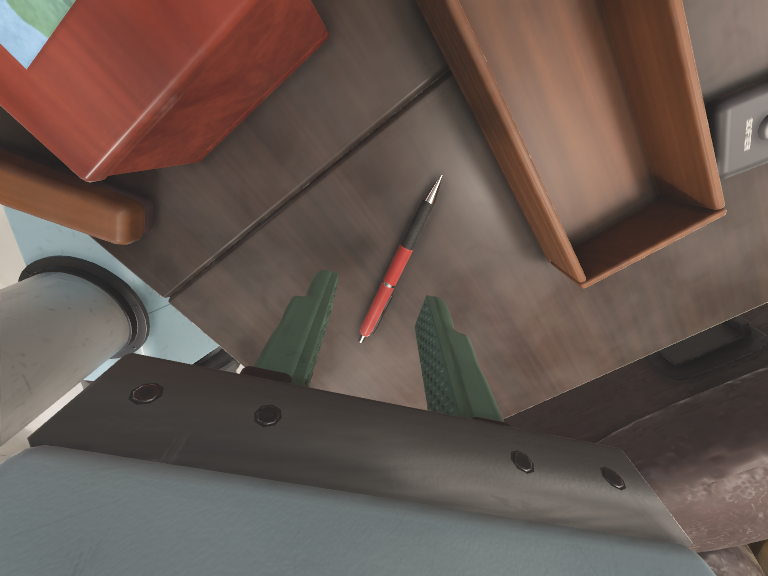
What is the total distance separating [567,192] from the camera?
0.650 feet

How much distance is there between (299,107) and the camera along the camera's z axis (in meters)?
0.181

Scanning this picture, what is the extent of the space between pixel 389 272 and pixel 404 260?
0.014 meters

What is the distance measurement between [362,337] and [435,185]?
0.422 ft

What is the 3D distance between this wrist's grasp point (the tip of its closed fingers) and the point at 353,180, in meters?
0.092

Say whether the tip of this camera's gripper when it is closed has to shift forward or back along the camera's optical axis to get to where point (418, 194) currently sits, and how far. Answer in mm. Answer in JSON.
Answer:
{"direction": "forward", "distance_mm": 51}

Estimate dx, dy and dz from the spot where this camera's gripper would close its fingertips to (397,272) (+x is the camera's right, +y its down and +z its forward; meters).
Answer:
(0.013, -0.018, 0.066)

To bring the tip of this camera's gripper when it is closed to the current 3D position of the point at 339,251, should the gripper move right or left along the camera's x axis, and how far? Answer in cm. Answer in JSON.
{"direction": "left", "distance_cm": 3.0}

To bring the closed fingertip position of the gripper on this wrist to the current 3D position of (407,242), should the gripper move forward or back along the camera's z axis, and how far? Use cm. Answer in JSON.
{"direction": "forward", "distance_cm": 5.7}

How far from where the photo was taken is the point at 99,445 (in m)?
0.044

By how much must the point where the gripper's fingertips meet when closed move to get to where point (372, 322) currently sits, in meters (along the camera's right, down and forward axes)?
(-0.006, 0.020, 0.085)

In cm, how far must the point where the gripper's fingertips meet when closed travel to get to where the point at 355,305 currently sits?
9.2

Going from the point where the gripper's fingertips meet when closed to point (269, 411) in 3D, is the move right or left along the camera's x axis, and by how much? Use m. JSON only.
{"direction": "left", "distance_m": 0.018}

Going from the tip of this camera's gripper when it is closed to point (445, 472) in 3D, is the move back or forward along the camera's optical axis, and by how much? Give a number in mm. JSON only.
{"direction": "back", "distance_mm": 98}

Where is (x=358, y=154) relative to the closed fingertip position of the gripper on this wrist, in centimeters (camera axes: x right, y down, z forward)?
(-1.3, -9.1, 4.0)

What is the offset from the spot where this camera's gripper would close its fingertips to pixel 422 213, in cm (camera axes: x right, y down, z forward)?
(2.8, -5.5, 4.8)

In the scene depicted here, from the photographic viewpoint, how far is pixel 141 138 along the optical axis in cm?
11.8

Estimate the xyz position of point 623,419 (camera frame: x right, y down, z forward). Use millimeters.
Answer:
(368, 202, 468)

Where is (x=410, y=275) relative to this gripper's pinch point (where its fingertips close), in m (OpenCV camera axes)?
(0.023, -0.016, 0.078)
